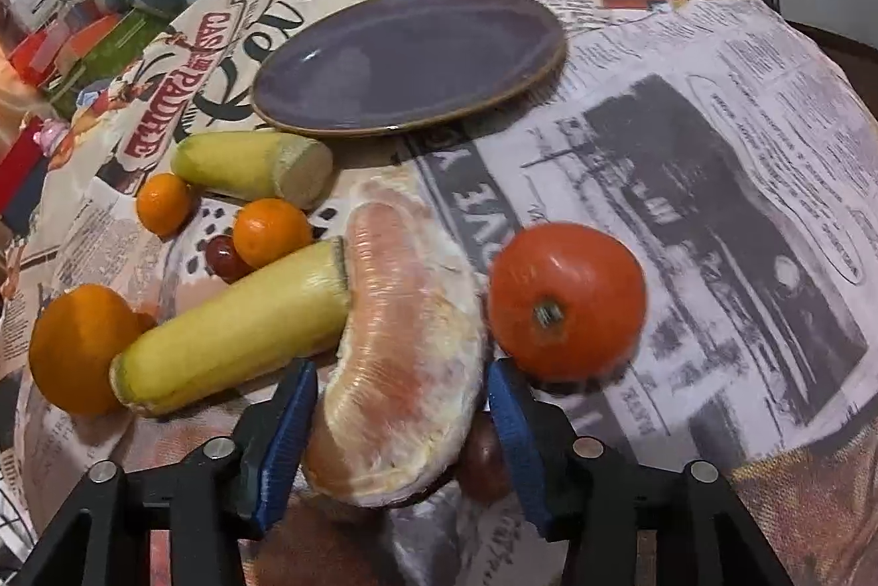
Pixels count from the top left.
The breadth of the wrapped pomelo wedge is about 42mm.
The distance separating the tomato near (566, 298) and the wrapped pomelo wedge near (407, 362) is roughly 46mm.
